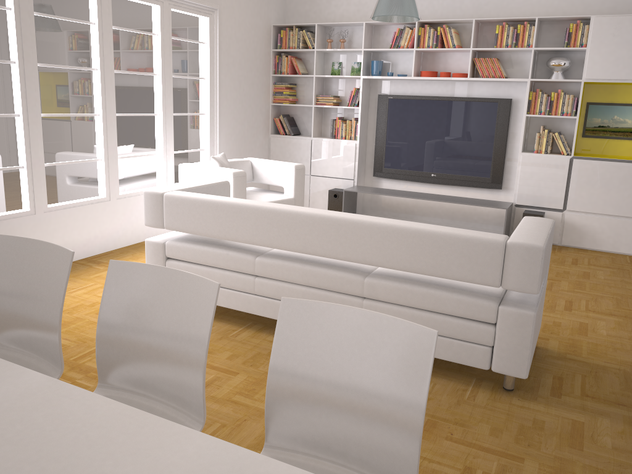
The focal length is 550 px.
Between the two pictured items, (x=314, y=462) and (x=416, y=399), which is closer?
(x=416, y=399)

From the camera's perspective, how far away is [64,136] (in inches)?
187

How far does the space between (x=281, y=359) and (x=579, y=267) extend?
4.66 meters

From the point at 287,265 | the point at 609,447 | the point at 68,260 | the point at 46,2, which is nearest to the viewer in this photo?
the point at 68,260

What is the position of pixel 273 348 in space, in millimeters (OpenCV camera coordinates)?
(-125, 364, 1621)

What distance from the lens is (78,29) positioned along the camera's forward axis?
187 inches

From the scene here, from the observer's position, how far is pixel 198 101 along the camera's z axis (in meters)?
6.29

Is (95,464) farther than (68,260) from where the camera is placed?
No

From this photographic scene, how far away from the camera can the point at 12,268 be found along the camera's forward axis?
2171 millimetres

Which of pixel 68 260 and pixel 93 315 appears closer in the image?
pixel 68 260

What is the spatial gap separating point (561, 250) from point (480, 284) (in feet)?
11.9

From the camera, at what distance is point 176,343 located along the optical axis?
1796 mm

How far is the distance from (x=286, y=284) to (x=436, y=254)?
3.23 ft

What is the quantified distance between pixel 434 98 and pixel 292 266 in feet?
13.7

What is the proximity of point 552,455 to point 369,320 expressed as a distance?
1.48 meters

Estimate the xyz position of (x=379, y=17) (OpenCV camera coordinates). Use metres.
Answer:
(0.60, -1.95, 5.12)

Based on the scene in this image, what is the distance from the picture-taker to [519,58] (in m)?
6.33

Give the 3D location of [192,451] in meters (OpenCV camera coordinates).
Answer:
(-0.28, 0.51, 1.23)

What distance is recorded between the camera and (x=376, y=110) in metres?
7.22

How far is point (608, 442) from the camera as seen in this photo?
8.39 ft

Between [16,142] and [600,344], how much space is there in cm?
458

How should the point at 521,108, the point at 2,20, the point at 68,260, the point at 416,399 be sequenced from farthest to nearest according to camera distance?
the point at 521,108 > the point at 2,20 > the point at 68,260 > the point at 416,399

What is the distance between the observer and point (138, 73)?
17.8ft
